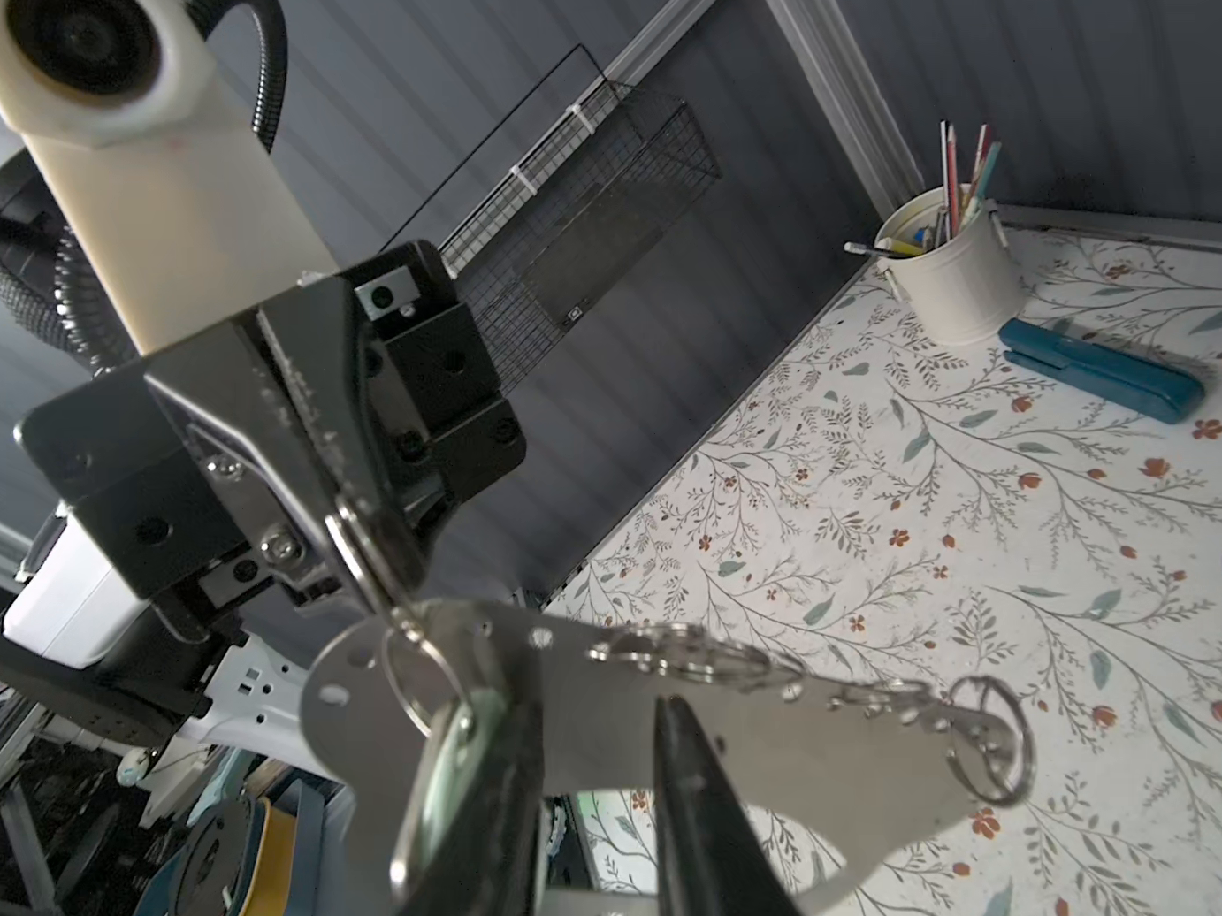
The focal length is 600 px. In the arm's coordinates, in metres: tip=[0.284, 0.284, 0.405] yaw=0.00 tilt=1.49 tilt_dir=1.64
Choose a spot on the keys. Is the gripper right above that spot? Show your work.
Keys: at (450, 754)
Where the gripper would land: (591, 729)
Offset right in the image ≈ -0.006 m
Offset up in the image ≈ -0.011 m
Image right, in the arm's axes = (cos(yaw), sin(yaw)) = (cos(0.00), sin(0.00)) = (1.000, 0.000)
Image up, in the arm's axes = (-sin(yaw), cos(yaw)) = (0.000, 1.000)
Move = offset right * image right + offset up * image up = -0.006 * (1.000, 0.000) + (-0.011) * (0.000, 1.000) = (-0.006, -0.011) m
New position = tip + move = (0.284, 0.284) + (-0.006, -0.011) = (0.278, 0.273) m
Distance to move = sqrt((-0.006)^2 + (-0.011)^2) = 0.013 m
Lined up (within 0.02 m)? 0.013 < 0.02, so yes
